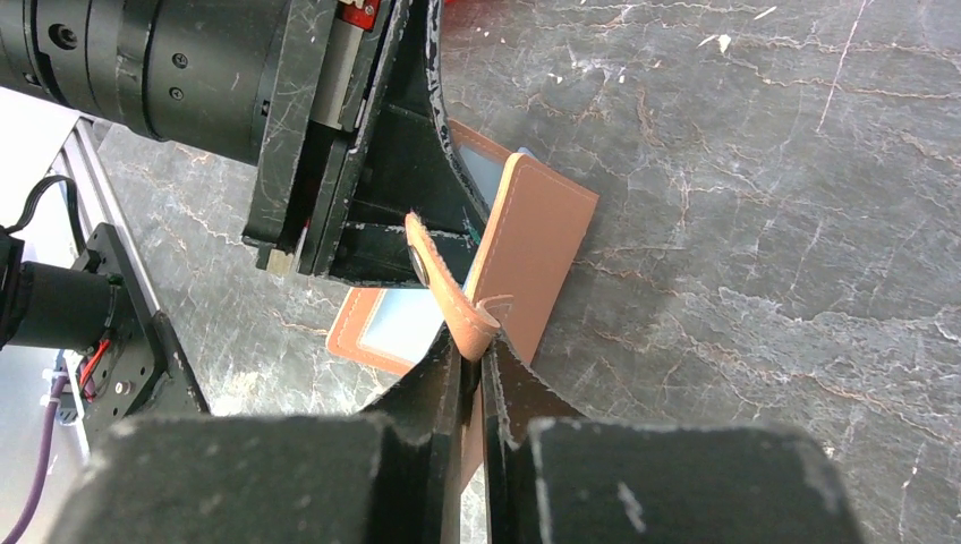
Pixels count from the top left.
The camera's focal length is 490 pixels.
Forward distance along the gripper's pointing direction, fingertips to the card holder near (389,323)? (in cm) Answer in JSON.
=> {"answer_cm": 2.8}
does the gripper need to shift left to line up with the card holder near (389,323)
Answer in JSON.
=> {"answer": true}
